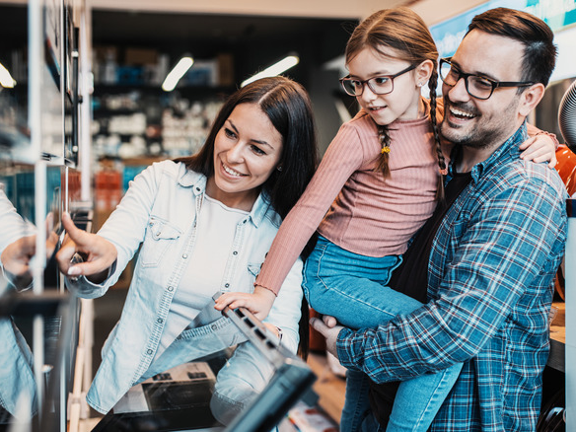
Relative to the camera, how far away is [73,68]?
2.07 meters

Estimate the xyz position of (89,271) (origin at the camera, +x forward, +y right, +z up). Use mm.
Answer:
(1297, -425, -119)

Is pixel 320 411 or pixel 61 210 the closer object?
pixel 61 210

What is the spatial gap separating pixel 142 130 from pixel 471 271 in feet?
23.0

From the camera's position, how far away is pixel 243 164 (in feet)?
5.11

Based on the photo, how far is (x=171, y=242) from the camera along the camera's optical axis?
1619 millimetres

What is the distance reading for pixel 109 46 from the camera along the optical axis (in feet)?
25.6

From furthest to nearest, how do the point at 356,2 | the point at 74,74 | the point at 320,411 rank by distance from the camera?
the point at 356,2 → the point at 320,411 → the point at 74,74

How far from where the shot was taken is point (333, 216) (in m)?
1.73

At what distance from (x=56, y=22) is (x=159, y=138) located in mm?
6733

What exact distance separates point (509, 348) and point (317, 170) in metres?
0.65

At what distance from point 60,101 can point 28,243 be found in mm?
743

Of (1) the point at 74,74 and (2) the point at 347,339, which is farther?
(1) the point at 74,74

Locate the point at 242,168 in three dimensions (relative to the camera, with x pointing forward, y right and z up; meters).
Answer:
(1.56, -0.12, 0.12)

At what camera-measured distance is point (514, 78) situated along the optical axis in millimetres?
1425

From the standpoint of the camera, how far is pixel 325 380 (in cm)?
393

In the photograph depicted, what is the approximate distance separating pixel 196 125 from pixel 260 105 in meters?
6.49

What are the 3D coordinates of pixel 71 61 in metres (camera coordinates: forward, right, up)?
(1.96, -0.70, 0.50)

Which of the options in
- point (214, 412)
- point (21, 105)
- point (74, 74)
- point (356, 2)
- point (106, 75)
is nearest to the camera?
point (21, 105)

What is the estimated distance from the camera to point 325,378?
3942mm

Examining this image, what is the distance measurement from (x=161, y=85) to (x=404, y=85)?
6.74 m

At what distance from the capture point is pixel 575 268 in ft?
4.39

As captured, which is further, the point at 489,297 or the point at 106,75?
the point at 106,75
